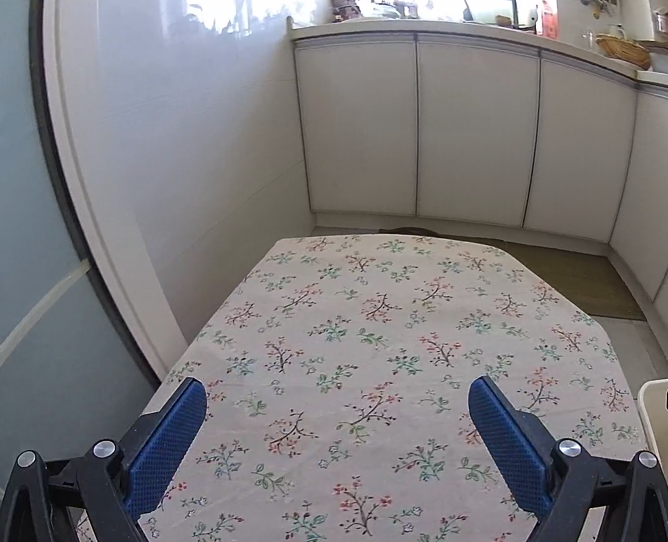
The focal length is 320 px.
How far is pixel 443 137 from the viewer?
0.941 meters

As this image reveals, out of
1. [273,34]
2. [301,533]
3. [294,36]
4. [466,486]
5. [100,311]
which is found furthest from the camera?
[294,36]

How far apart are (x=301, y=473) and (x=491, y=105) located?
105.6 centimetres

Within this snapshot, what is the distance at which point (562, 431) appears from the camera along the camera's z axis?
0.832 ft

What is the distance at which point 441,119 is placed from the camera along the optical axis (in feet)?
2.986

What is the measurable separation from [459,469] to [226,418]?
9.87 inches

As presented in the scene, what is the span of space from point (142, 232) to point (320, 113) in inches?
29.82

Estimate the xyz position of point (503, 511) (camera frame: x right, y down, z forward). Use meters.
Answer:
(0.153, 0.213, 0.200)

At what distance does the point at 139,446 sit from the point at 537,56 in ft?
3.846

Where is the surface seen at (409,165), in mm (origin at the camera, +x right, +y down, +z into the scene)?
(252, -358, 1027)

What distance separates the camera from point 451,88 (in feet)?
2.769

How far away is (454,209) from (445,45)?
57.2 centimetres

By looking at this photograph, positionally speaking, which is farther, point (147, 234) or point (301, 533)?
point (147, 234)

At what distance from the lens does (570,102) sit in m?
0.728

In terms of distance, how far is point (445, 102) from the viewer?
2.873ft

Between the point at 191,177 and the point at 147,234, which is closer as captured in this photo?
the point at 147,234

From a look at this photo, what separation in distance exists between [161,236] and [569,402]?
0.666 meters

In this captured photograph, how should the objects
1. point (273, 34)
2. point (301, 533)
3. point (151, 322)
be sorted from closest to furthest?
point (301, 533) → point (151, 322) → point (273, 34)

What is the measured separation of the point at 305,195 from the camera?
1.173 m

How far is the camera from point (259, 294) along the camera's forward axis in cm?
50.7

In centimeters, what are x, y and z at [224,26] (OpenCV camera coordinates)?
(-25.3, -56.8, 55.6)

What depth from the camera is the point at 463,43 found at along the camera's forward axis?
0.750 m

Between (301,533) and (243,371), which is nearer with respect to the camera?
(301,533)
